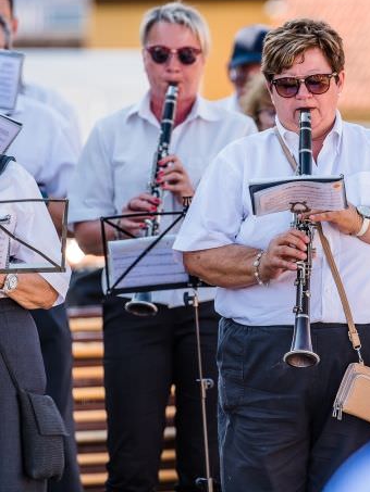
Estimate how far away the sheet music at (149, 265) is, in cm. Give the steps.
Opposite edges: (107, 276), (189, 276)
Physical span ≈ 27.8 cm
Span in pixels = 189 - 107 = 82 px
Focal length ≈ 2730 px
Distance from the camera = focal length · physical span / span in pixels = 2730 · 27.8 / 82 = 925.5 cm
